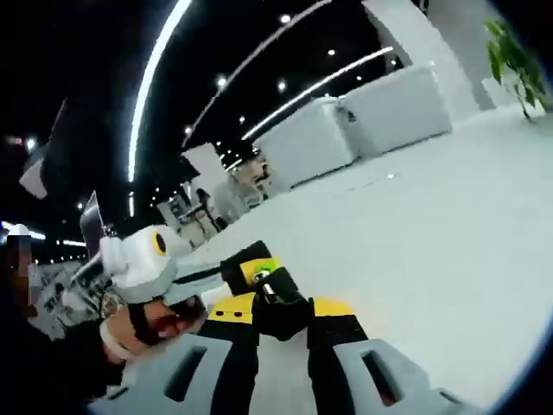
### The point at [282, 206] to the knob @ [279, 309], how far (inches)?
19

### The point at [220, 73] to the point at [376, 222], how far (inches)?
138

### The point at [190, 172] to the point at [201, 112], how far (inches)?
89

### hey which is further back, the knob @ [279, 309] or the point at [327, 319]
knob @ [279, 309]

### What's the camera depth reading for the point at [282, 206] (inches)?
23

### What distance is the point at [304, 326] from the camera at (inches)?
4

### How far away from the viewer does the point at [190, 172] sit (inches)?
70

